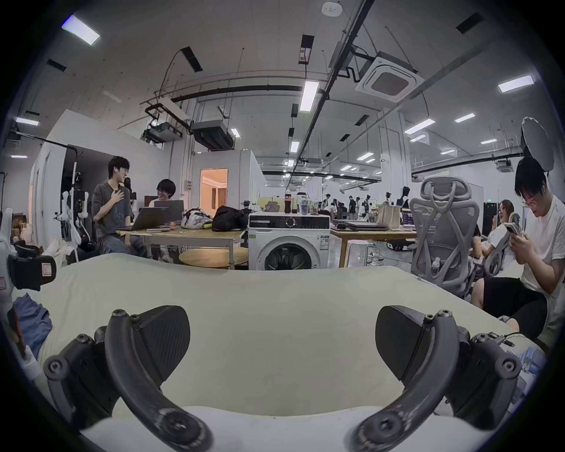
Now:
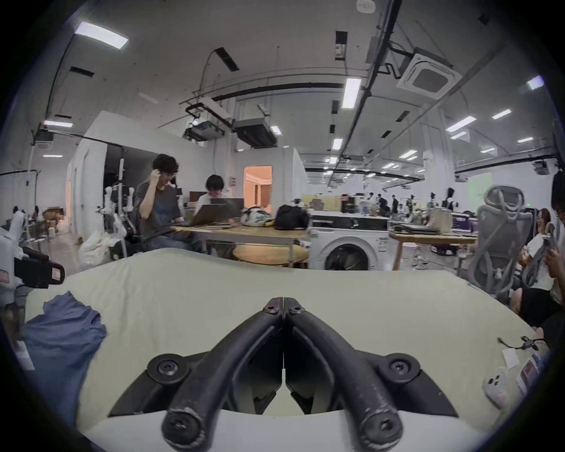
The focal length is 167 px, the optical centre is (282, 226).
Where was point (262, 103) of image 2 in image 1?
[223, 105]
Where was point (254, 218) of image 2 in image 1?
[192, 220]
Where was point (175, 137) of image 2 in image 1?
[133, 139]
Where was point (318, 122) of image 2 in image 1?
[278, 125]
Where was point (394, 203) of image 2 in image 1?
[351, 203]
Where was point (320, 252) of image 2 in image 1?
[259, 252]
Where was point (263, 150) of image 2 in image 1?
[220, 153]
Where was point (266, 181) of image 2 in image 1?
[223, 185]
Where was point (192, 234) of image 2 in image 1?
[138, 238]
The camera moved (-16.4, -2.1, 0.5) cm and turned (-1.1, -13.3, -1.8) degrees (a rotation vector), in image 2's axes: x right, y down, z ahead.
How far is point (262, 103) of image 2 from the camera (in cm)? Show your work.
Match in image 1: (223, 105)
Lens distortion: too large to triangulate
Depth by eye ≈ 541.0 cm
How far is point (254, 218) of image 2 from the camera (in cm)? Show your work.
Match in image 1: (192, 220)
Lens distortion: too large to triangulate
Depth by eye ≈ 117.9 cm
